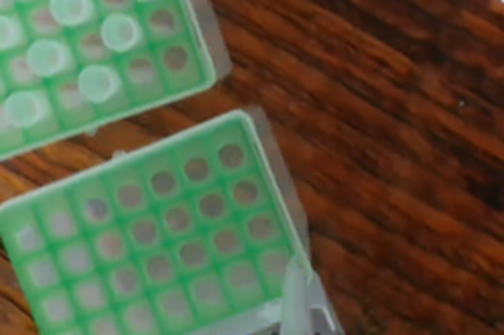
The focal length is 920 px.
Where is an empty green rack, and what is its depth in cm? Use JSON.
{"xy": [155, 246], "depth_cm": 41.0}
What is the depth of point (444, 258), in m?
0.546
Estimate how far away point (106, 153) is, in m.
0.546
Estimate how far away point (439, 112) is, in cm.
54.2
